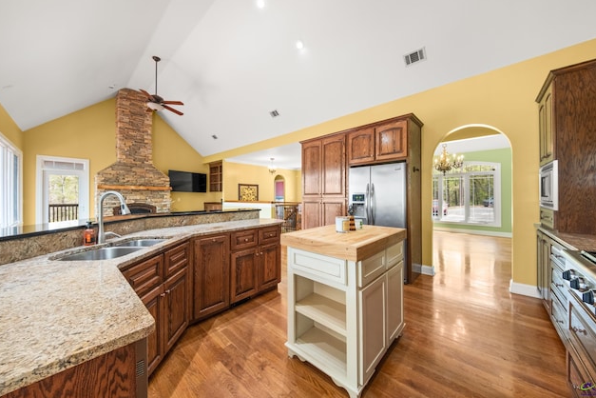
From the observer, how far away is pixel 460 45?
284 cm

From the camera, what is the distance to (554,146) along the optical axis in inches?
83.2

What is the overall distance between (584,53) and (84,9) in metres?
5.61

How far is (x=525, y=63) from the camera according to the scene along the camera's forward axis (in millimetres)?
2800

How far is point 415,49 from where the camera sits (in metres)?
3.02

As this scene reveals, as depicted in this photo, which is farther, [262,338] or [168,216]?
[168,216]

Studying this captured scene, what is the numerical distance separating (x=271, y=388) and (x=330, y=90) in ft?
13.8

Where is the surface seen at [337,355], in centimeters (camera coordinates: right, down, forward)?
(29, 113, 164)

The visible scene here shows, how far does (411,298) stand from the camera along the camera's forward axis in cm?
278

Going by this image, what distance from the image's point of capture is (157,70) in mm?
5115

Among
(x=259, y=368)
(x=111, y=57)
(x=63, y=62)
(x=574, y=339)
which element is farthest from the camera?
(x=111, y=57)

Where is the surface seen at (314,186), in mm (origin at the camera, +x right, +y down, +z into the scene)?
(314, -251, 4390)

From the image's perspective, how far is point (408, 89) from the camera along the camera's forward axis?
362cm

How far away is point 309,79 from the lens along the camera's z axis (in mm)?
3991

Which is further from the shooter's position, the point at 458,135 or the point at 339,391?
the point at 458,135

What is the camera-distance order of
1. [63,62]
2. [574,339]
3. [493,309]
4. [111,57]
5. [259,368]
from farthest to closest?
[111,57], [63,62], [493,309], [259,368], [574,339]

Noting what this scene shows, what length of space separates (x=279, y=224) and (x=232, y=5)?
3.13 metres

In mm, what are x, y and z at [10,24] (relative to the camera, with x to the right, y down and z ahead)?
(-2855, -1735, 2225)

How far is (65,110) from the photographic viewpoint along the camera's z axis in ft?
17.9

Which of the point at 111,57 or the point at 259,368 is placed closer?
the point at 259,368

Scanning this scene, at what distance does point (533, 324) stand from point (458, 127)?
2.53m

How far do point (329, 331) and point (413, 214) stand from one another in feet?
7.29

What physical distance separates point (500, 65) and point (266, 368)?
4.33 m
